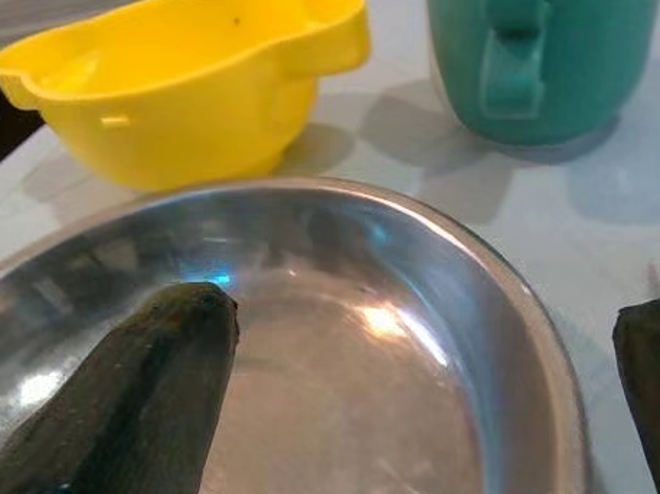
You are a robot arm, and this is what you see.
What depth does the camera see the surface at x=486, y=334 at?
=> From the lens, the surface at x=486, y=334 is about 0.132 m away.
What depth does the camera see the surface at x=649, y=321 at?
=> From the lens, the surface at x=649, y=321 is about 0.086 m away.
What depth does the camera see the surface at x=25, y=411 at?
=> From the lens, the surface at x=25, y=411 is about 0.172 m away.
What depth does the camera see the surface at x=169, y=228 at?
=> From the lens, the surface at x=169, y=228 is about 0.179 m away.
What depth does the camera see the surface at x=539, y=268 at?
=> From the lens, the surface at x=539, y=268 is about 0.174 m away.
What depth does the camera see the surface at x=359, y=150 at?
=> From the lens, the surface at x=359, y=150 is about 0.245 m away.
